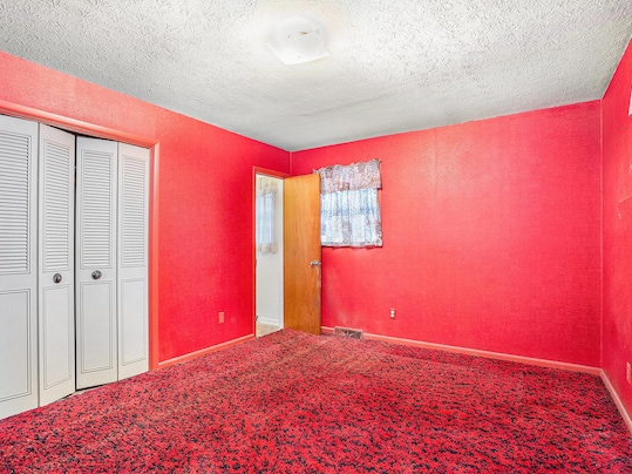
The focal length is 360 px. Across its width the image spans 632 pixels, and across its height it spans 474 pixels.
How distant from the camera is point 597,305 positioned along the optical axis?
331 centimetres

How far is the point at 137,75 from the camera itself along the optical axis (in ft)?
8.52

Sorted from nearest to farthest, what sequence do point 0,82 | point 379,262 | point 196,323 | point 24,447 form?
point 24,447 < point 0,82 < point 196,323 < point 379,262

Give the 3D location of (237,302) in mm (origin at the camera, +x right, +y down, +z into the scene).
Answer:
(-916, 753, 4097)

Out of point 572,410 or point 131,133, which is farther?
point 131,133

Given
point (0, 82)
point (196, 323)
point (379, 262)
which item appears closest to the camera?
point (0, 82)

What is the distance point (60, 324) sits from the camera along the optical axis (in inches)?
103

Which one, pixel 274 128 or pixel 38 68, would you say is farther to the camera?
pixel 274 128

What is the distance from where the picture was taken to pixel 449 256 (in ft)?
13.0

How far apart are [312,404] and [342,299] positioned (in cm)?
224

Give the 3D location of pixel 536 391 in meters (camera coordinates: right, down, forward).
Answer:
(1.67, 1.17, 2.83)

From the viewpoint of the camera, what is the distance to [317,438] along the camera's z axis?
202 cm

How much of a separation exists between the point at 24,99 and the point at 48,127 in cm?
24

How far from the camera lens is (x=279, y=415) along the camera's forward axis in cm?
226

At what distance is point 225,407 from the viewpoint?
2.35m

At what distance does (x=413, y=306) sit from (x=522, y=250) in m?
1.24

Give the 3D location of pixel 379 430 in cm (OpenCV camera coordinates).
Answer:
(36, 112, 212)

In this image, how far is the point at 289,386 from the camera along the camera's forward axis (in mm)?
2705

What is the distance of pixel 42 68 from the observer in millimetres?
2409

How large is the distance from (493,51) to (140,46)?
2276 mm

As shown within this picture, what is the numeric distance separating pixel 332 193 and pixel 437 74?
2170 mm

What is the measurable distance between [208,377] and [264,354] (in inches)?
26.2

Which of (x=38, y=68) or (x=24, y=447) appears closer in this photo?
(x=24, y=447)
